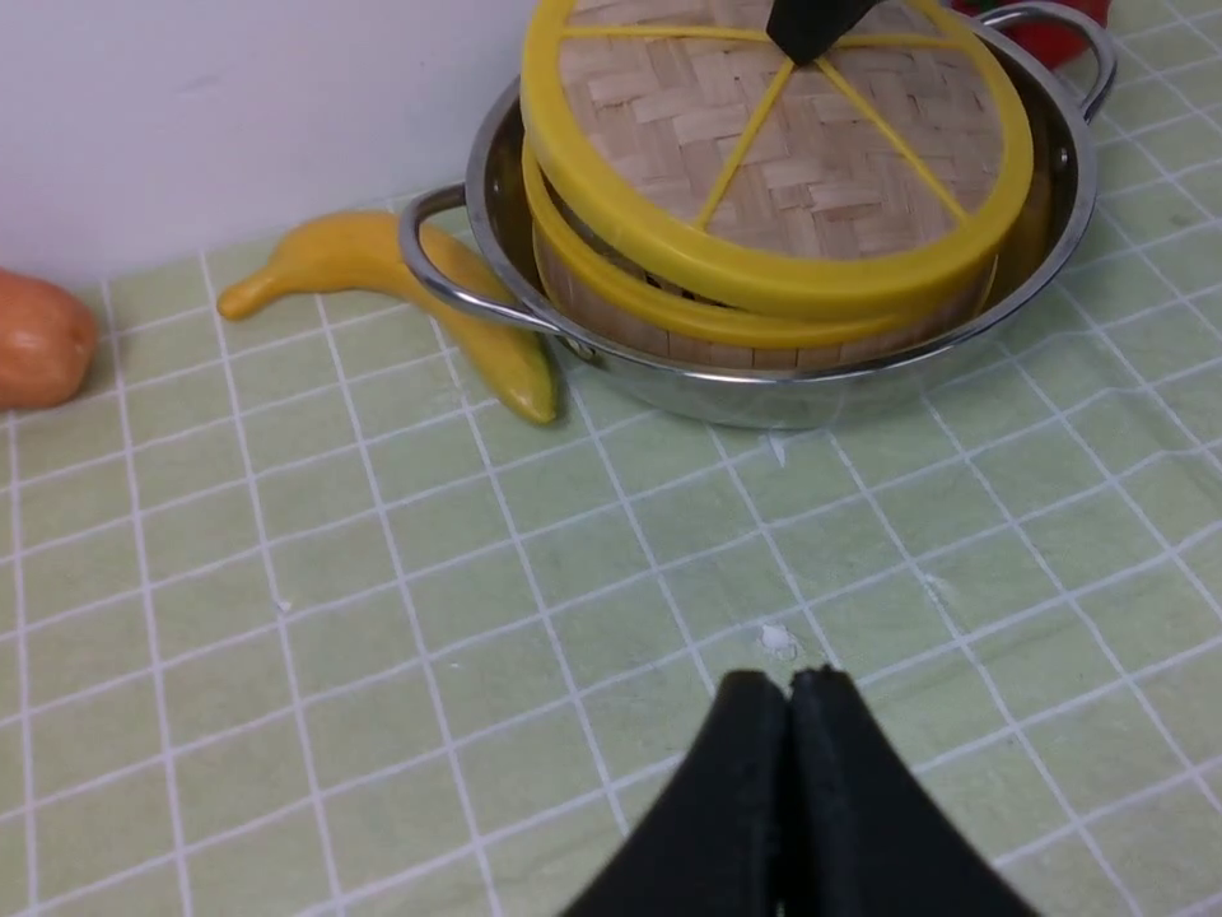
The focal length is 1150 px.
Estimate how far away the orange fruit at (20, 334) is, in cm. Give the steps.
True size ≈ 5.9 cm
Opposite edges: (20, 274), (20, 409)
Size in the image = 409 − 274 = 135 px
Distance from the camera = focal length × true size / size in the image = 1150 × 5.9 / 135 = 50.3 cm
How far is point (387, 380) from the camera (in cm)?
53.0
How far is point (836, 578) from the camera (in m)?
0.458
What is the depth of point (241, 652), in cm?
44.4
